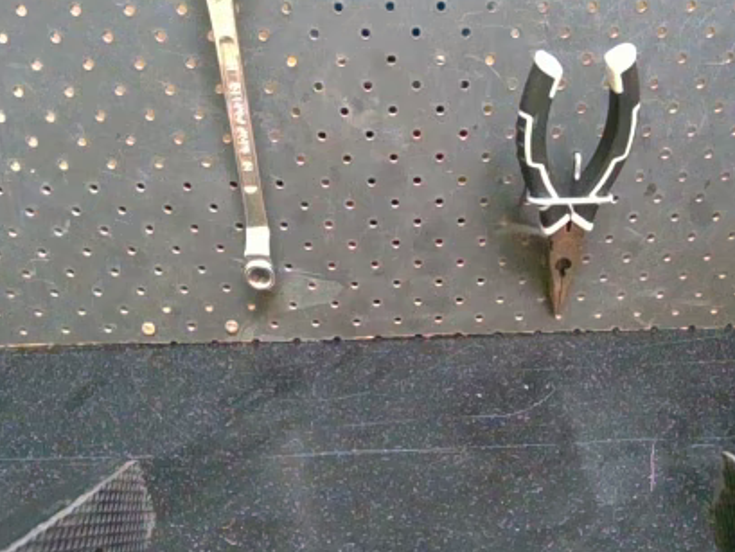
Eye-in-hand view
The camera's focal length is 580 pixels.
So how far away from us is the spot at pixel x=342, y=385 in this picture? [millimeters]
343

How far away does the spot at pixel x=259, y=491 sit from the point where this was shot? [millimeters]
282

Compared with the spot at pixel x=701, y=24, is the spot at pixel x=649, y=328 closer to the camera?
no

